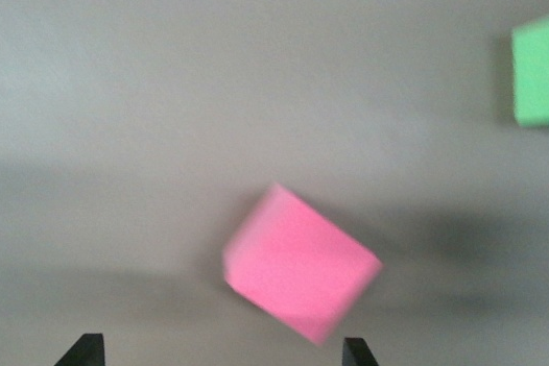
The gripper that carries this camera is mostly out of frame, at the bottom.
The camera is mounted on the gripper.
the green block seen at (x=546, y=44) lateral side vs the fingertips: right
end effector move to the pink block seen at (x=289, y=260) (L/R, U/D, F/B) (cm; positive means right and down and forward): (3.1, -2.8, 5.2)
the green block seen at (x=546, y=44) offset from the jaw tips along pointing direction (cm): 9.3
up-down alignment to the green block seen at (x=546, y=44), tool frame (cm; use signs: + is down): -15.2
